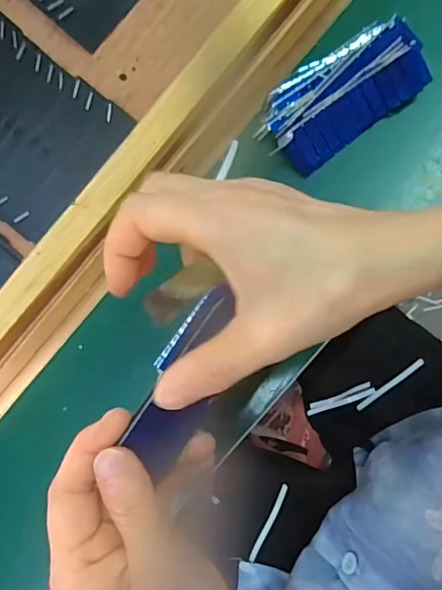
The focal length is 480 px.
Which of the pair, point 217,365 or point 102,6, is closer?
point 217,365

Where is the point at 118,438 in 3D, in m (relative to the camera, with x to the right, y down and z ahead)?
(-0.043, 0.061, 0.204)

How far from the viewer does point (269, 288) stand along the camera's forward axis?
7.30 inches

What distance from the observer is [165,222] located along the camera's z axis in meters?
0.195

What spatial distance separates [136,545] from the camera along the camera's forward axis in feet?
0.648

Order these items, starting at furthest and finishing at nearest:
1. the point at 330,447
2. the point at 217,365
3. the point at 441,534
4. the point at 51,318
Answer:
the point at 330,447, the point at 51,318, the point at 441,534, the point at 217,365

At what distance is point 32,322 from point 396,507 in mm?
230

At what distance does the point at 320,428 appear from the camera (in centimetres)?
49.1

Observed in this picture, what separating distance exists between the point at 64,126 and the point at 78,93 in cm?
2.1

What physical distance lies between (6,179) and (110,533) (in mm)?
210

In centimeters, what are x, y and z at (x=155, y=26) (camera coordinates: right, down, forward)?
(-3.8, -15.8, 30.4)

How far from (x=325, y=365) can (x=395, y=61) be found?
12.02 inches

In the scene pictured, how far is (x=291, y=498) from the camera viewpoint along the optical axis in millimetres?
483

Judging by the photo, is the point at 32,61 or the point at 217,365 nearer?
the point at 217,365

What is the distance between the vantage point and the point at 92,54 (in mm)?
309

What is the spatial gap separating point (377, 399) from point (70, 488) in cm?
34.5

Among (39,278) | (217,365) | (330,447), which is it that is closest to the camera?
(217,365)

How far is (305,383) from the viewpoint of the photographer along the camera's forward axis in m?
0.517

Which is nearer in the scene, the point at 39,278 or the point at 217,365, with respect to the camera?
the point at 217,365

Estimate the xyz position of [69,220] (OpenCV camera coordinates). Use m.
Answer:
(-0.082, -0.040, 0.276)

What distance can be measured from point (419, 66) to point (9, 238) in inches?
10.88

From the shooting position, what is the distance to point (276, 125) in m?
0.319

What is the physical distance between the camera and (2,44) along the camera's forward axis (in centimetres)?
31.4
